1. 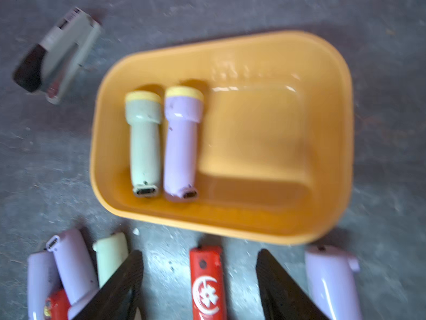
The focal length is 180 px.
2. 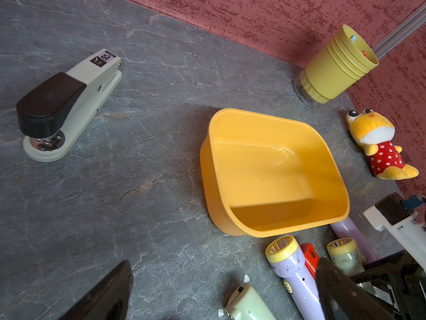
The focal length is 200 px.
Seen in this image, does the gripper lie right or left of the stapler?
right
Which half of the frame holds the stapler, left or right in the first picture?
left
